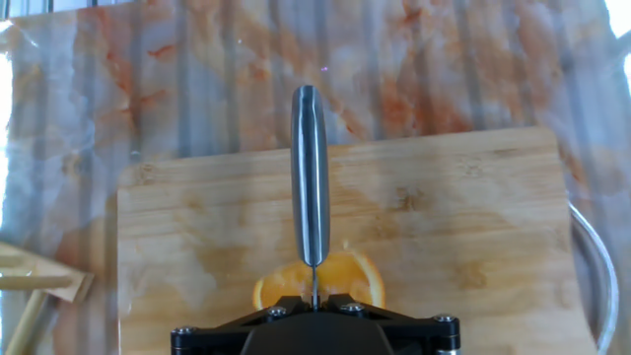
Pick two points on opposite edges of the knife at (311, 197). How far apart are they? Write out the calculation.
True span ≈ 1.3 cm
Opposite edges: (293, 199), (328, 197)
Span in pixels = √((328 − 293)² + (199 − 197)²) = 35 px
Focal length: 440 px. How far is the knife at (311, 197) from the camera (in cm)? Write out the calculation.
Depth = focal length × true span ÷ span in pixels = 440 × 1.3 ÷ 35 = 16.3 cm
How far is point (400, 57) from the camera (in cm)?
37.2
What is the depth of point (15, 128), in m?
0.368
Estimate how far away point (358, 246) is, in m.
0.325
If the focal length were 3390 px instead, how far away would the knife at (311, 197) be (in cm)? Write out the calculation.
Depth = focal length × true span ÷ span in pixels = 3390 × 1.3 ÷ 35 = 125.9 cm
